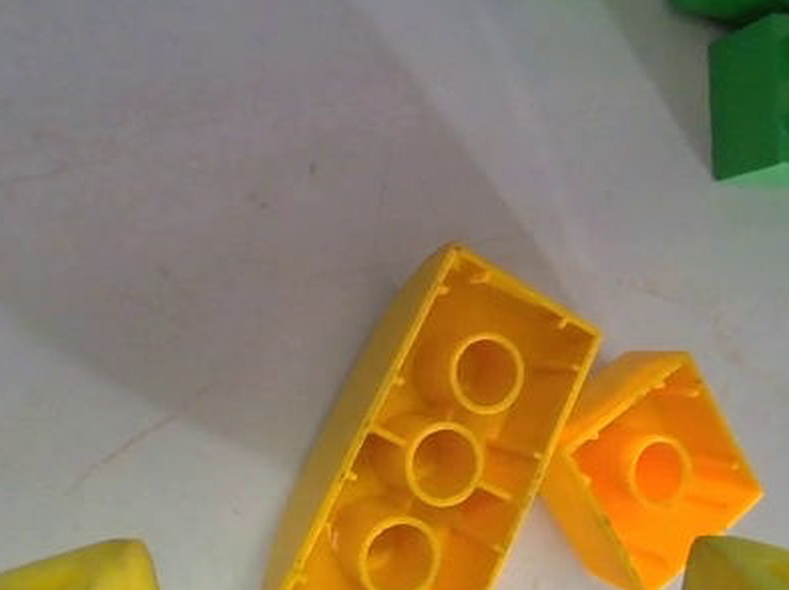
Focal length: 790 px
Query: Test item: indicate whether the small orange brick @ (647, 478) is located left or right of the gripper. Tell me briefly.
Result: Measured against the claw, the small orange brick @ (647, 478) lies right.
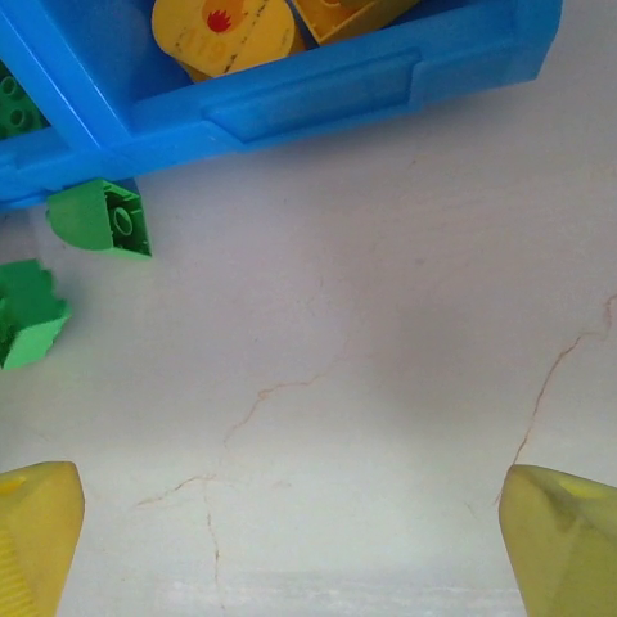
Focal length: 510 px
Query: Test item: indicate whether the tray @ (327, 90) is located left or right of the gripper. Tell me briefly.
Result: Measured against the claw, the tray @ (327, 90) lies right.
